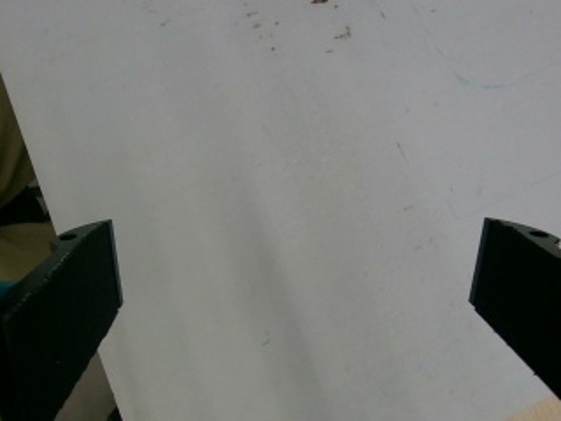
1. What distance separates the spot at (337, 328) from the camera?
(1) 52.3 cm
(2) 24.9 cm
(2) 24.9 cm
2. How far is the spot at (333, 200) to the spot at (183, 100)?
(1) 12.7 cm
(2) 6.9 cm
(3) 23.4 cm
(1) 12.7 cm
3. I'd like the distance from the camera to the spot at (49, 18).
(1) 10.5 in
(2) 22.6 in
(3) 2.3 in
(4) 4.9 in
(1) 10.5 in
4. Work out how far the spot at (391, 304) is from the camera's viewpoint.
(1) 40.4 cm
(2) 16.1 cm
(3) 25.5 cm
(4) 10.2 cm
(3) 25.5 cm
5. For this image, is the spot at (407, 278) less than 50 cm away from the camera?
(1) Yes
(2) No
(1) Yes
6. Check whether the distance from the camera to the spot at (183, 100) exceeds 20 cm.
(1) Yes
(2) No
(1) Yes
